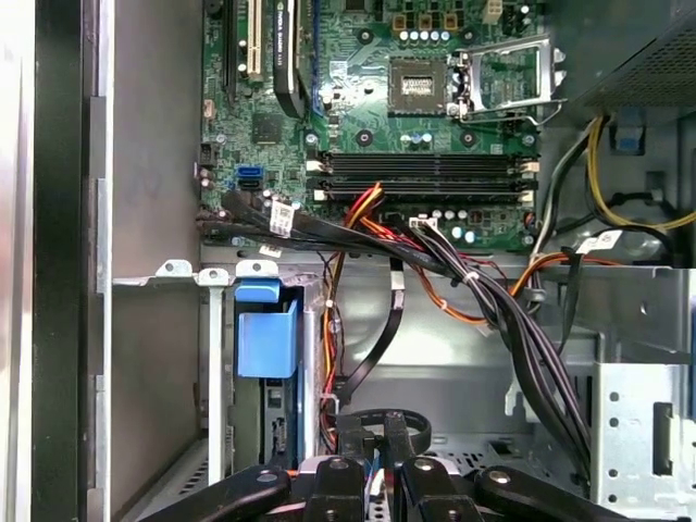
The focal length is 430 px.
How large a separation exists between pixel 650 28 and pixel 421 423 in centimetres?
21.3

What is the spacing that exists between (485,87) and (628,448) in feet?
0.801

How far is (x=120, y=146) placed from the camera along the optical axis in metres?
0.212

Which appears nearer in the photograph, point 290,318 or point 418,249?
point 290,318

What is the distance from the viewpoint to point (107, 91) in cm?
16.7

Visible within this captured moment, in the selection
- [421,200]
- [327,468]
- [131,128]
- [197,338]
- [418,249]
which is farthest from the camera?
[197,338]

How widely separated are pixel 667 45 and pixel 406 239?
15.8cm

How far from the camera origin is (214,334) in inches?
7.01

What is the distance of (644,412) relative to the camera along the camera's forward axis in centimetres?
16.6

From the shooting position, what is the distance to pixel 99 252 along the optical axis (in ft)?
0.546

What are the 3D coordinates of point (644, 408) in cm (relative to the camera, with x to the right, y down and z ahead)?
(11.6, 5.6, 16.6)

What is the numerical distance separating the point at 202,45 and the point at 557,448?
380 mm

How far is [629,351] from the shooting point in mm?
201

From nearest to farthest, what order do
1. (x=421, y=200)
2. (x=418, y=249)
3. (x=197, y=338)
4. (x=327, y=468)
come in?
(x=327, y=468)
(x=418, y=249)
(x=421, y=200)
(x=197, y=338)

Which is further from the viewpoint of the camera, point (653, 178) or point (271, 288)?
point (653, 178)

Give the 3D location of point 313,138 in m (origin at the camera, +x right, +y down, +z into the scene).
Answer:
(-0.023, -0.091, 0.311)

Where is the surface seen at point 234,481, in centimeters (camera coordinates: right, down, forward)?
(-2.6, 5.1, 10.1)

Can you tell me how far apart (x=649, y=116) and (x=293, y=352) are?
0.296 meters

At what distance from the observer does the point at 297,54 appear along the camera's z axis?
9.61 inches

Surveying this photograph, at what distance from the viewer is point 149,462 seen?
23.9 centimetres

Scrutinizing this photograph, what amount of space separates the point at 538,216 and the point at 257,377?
236mm

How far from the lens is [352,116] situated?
0.313 m

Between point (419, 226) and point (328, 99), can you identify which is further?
point (328, 99)
